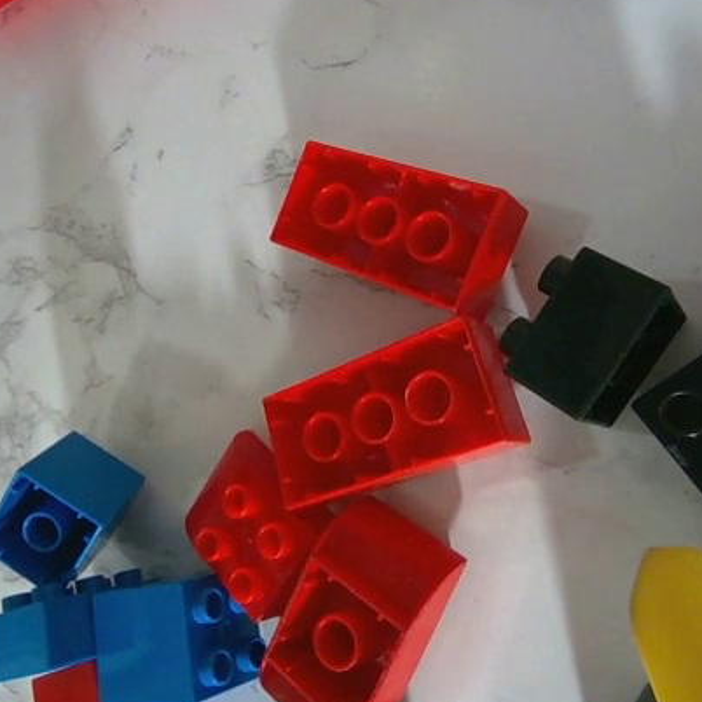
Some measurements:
Input: what depth is the blue brick at pixel (68, 496) at
Output: Roughly 21.0 cm.
Input: Planning a pinch grasp on the blue brick at pixel (68, 496): how wide is it?
Output: Roughly 3.5 cm.
